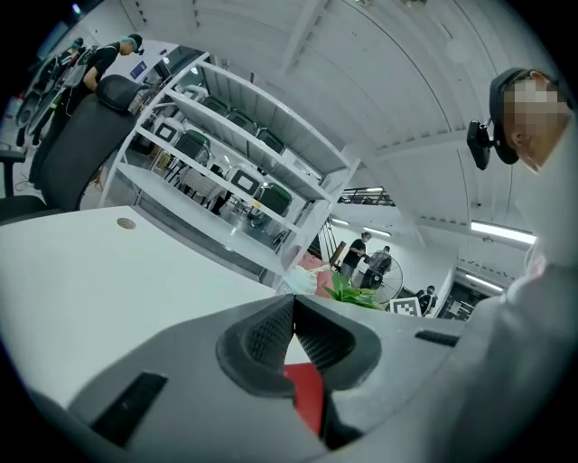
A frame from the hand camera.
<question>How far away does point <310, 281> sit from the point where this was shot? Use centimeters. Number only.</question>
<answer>33.5</answer>
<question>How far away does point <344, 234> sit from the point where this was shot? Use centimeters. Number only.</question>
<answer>549.6</answer>
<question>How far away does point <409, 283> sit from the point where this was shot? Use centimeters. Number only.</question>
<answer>284.5</answer>
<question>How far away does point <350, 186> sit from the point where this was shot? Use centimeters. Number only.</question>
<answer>542.9</answer>
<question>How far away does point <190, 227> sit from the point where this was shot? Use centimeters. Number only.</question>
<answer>148.8</answer>
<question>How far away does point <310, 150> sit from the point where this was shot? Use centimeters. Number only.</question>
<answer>141.7</answer>
